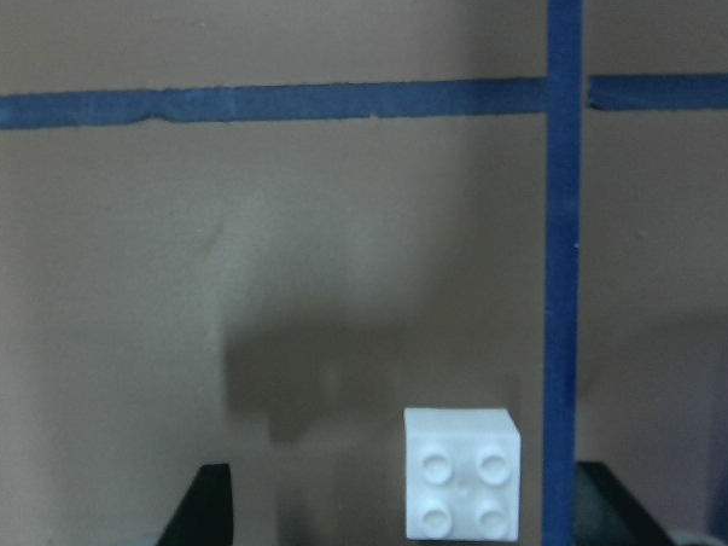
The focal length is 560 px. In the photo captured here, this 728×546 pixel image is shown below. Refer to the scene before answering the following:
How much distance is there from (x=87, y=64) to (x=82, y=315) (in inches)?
3.13

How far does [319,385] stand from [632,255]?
108 millimetres

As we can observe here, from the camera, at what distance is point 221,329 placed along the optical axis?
18.4cm

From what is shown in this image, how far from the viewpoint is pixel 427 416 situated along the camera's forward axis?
0.587ft

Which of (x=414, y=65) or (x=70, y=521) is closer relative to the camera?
(x=414, y=65)

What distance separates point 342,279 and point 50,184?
9.8cm

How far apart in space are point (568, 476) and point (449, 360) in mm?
56

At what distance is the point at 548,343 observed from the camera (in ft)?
0.590

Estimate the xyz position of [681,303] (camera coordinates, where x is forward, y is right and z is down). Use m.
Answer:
(0.176, 0.099, 0.010)

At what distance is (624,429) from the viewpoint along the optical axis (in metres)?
0.181

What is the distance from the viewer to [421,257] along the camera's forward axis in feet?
0.582

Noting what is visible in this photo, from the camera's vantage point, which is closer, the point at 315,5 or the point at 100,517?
the point at 315,5

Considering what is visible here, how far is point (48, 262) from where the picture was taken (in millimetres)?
181

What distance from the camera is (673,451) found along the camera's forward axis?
18.0 cm

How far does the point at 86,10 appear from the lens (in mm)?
169

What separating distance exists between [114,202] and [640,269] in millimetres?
168

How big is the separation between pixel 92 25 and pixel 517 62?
130mm

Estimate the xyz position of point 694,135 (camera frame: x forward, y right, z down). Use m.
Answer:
(0.170, 0.101, -0.042)

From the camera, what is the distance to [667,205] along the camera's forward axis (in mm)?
173

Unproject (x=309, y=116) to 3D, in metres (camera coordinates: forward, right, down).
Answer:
(0.173, -0.017, -0.048)
